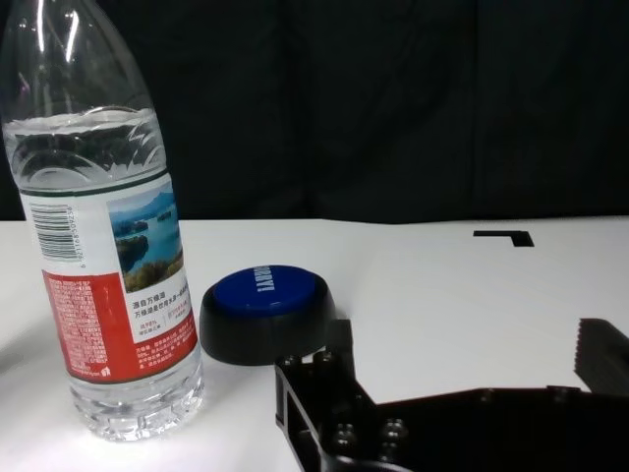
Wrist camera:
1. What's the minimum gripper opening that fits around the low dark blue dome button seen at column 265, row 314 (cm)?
roughly 8.1 cm
